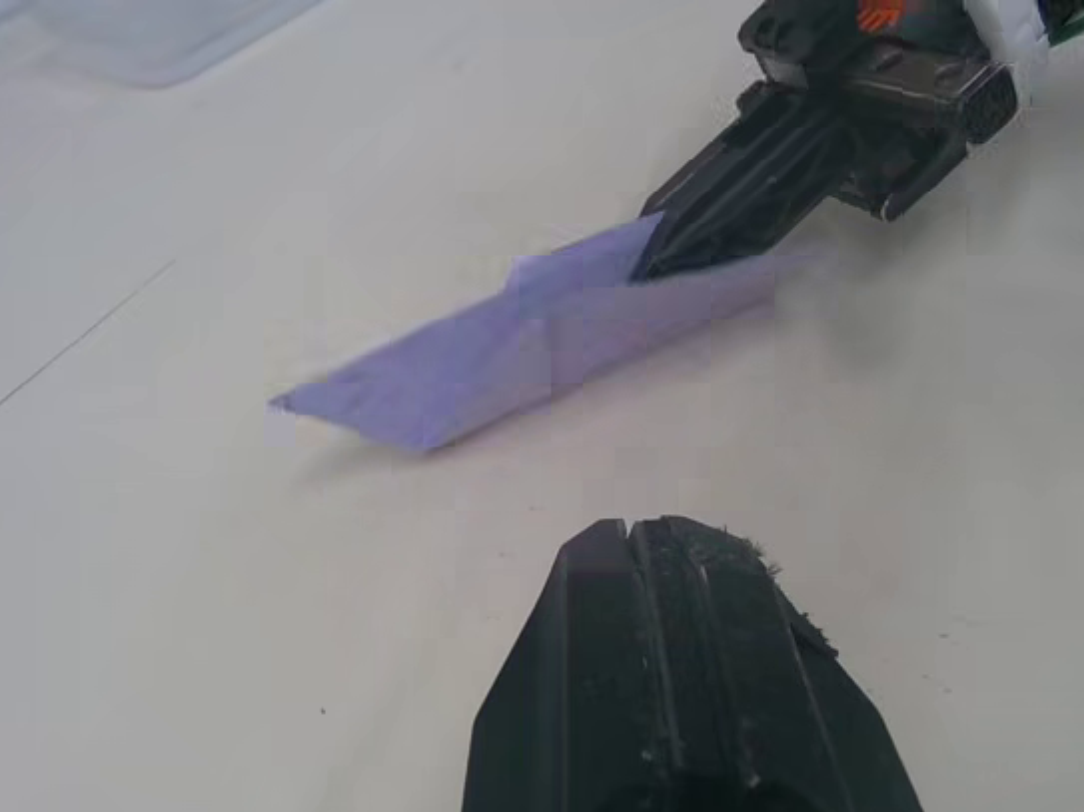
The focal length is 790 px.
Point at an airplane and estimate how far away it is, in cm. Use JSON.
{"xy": [522, 360], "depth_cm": 21.0}
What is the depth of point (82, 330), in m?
0.31
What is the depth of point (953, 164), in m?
0.19
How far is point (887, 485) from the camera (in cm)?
18.6
